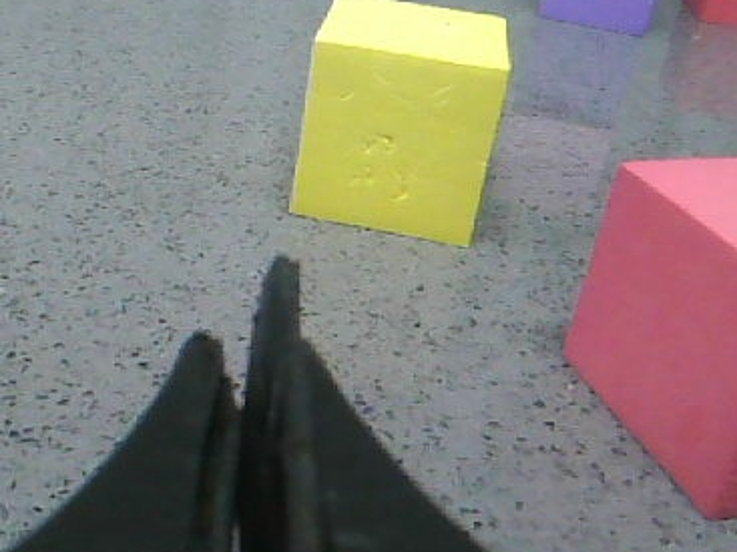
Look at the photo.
* **the yellow cube width estimate:** 0.059 m
